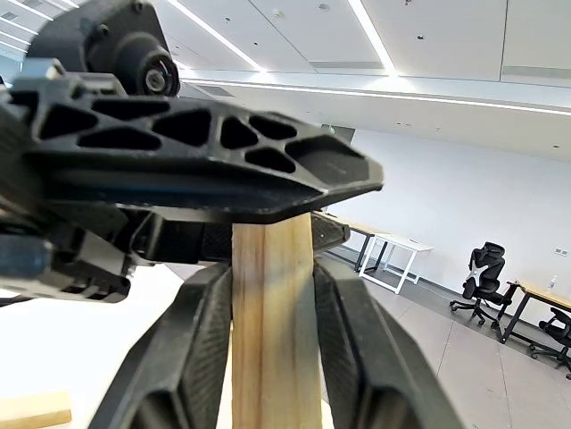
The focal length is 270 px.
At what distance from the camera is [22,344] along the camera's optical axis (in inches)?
15.16

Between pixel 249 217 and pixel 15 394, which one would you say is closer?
pixel 249 217

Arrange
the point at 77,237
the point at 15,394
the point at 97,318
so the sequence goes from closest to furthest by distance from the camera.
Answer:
the point at 77,237 → the point at 15,394 → the point at 97,318

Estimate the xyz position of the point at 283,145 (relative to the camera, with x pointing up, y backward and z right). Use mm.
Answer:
(23, -68, 1)

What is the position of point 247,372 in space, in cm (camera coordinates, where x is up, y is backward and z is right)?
(-4.3, -8.7, -1.0)

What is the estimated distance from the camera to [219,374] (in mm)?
78

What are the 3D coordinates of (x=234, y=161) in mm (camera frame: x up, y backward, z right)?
(18, -62, -11)

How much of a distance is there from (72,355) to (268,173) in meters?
0.484

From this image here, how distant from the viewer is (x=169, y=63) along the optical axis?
0.461 feet

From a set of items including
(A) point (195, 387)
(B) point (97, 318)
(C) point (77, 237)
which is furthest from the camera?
(B) point (97, 318)

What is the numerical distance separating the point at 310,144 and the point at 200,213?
0.034 meters

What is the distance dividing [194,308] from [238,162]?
0.126ft

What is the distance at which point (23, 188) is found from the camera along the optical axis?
0.211ft

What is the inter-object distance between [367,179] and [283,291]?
0.043m

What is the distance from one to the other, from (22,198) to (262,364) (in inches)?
3.11

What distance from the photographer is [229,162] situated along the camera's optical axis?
0.062m

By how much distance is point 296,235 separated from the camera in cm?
9.1

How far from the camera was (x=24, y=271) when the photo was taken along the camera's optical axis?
6.5 cm

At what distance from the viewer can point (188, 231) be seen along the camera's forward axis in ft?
0.428

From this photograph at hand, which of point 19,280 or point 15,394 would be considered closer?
point 19,280

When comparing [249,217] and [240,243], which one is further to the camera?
[240,243]

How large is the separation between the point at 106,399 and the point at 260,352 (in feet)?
0.144

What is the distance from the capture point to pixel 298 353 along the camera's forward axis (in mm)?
88
